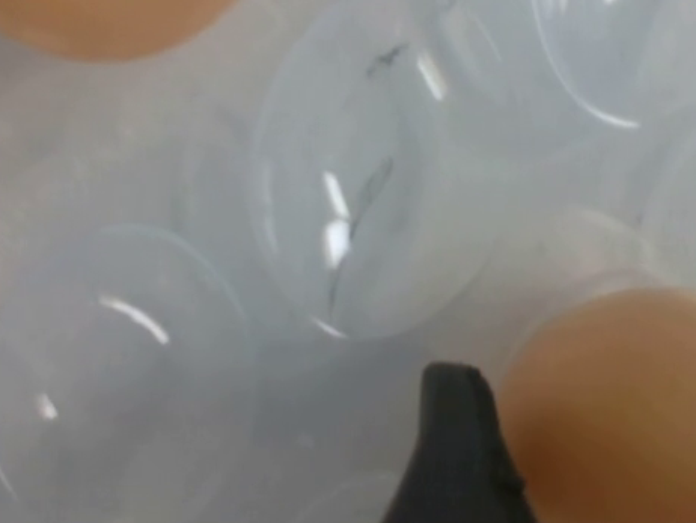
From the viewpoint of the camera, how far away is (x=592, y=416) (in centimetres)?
10.9

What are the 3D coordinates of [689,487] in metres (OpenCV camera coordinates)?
(0.038, 0.025, 0.103)

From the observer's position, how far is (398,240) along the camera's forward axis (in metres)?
0.130

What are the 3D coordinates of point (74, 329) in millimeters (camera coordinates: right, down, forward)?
(-38, 9, 127)

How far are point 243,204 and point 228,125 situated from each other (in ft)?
0.036

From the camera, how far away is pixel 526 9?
0.123m

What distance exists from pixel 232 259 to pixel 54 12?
50 mm

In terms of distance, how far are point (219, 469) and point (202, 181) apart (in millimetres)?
44

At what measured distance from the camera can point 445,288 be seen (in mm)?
134

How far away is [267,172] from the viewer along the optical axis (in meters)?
0.124

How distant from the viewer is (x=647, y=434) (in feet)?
0.346

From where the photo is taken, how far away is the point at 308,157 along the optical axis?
125mm

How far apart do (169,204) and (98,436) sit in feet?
0.118

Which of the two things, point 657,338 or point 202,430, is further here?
point 202,430

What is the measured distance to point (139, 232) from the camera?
0.407ft

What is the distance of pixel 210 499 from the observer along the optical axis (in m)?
0.138

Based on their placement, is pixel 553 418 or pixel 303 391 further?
pixel 303 391

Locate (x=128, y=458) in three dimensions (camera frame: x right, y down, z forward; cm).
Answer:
(-3.2, 2.9, 13.4)

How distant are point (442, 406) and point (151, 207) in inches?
1.94

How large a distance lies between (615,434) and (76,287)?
7.2 cm
